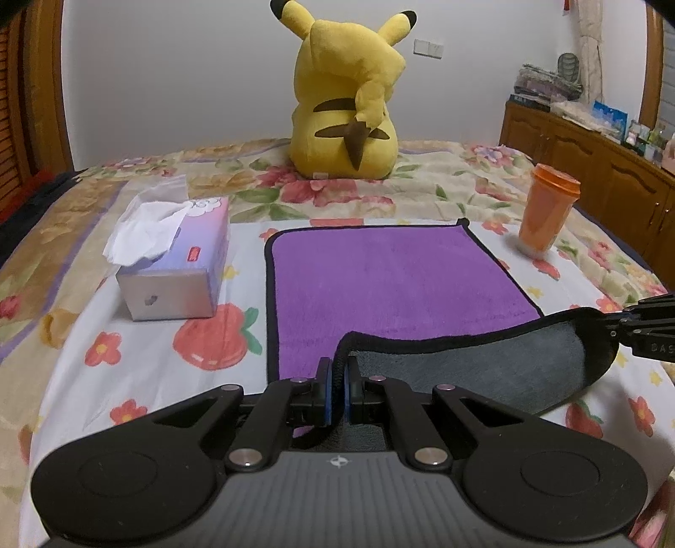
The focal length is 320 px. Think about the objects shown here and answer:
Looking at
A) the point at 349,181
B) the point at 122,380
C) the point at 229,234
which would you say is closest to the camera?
the point at 122,380

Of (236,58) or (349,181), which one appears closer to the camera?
(349,181)

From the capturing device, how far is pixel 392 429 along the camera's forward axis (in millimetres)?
75

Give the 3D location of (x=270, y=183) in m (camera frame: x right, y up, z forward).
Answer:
(-0.144, 0.224, 0.607)

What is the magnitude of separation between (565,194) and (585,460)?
1.378ft

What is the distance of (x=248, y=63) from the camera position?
3.813 feet

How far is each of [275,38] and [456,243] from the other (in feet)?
4.64

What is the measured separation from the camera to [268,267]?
1.104 feet

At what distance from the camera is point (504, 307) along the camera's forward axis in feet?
1.03

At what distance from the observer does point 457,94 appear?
1.45 m

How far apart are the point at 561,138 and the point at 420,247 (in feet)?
4.90

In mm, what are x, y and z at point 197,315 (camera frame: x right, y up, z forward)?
(-132, -21, 268)

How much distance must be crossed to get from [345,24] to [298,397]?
644 mm

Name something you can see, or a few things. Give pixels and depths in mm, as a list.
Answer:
- strawberry-print sheet [139,337]: 243 mm
- tissue box [176,269]: 238 mm

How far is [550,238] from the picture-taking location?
0.39m

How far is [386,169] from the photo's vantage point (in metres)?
0.63

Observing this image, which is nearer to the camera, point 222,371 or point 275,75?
point 222,371

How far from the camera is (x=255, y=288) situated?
12.26 inches
